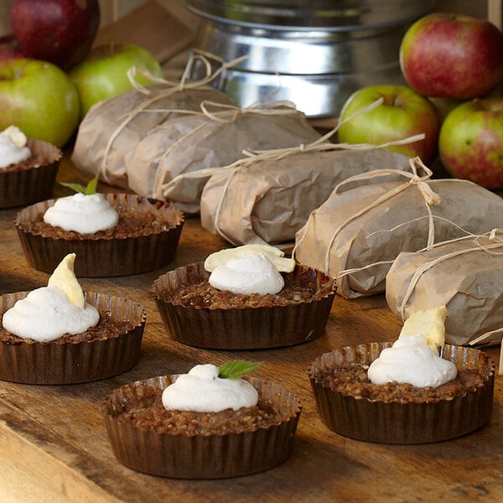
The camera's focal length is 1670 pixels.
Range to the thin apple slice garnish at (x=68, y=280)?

0.953 metres

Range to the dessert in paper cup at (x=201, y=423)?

0.824 metres

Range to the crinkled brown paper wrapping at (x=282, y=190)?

1.112 metres

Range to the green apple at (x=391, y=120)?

1.250 metres

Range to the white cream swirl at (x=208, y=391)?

0.835 metres

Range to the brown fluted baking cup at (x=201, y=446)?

0.814 metres

